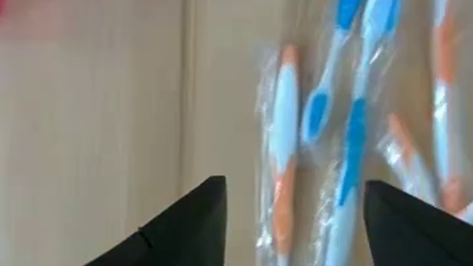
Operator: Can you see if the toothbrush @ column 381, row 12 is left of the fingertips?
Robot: No.
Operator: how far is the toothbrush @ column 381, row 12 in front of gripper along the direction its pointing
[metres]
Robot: 0.135 m.
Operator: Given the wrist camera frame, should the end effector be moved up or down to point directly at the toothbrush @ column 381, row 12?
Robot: Up.
